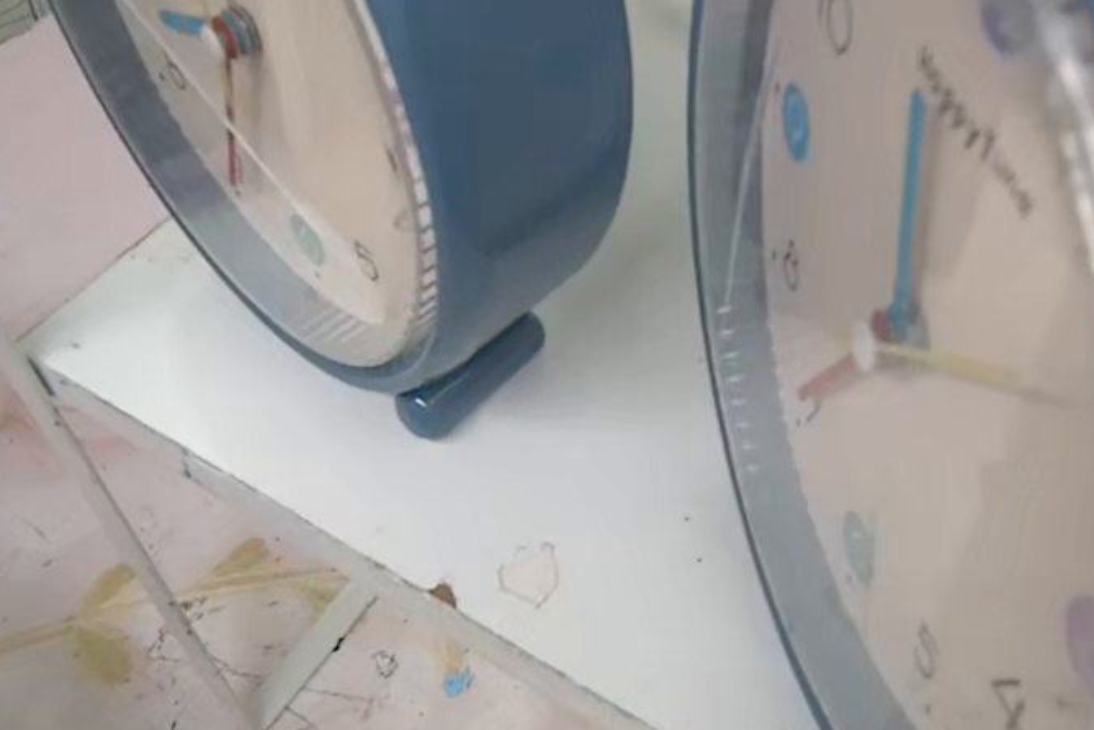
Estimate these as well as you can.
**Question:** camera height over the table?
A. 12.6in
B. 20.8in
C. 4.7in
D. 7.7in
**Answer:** A

